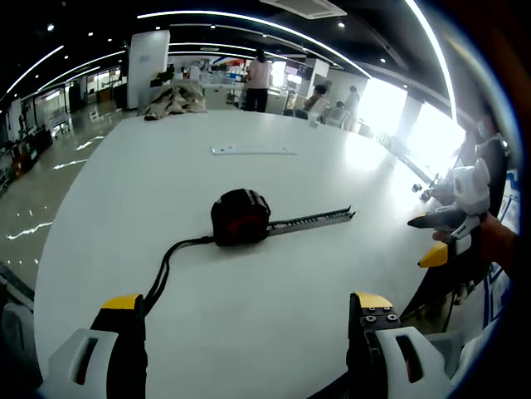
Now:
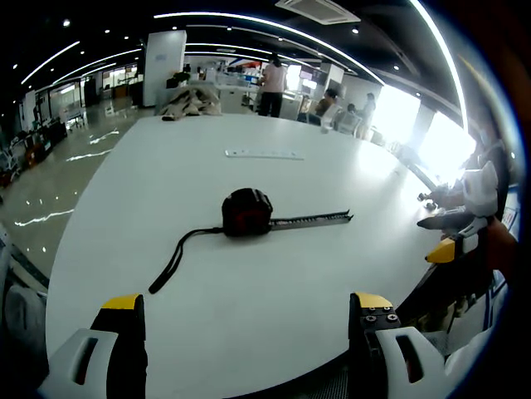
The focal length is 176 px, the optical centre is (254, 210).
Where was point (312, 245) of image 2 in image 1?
[314, 249]
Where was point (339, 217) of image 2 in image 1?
[341, 215]
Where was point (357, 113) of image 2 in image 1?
[345, 108]
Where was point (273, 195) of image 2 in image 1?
[266, 195]
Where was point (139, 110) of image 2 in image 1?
[124, 112]
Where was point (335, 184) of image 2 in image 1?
[330, 180]
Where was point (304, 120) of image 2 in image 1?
[290, 114]
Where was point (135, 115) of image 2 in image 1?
[120, 118]
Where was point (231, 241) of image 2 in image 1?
[223, 251]
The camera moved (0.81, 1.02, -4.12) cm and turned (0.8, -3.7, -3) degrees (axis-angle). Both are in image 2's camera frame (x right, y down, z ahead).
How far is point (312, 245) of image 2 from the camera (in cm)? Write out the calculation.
Match in image 1: (314, 249)
Lens distortion: small
With the camera's turn undone = (314, 249) rotated by (-0.8, 3.7, 3) degrees = (325, 256)
Shift in x = 325 - 312 = 13 px
Pixels from centre = 325 - 254 = 71 px
Depth = (focal length × move right - pixels from centre × move ahead) / shift = (176 × 0.81 - 71 × (-4.12)) / 13 = (142.56 - (-292.52)) / 13 = 435.08 / 13 = 33.5 cm
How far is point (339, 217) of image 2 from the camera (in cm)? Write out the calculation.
Match in image 1: (341, 215)
Lens distortion: too large to triangulate
Estimated depth ≈ 40.2 cm
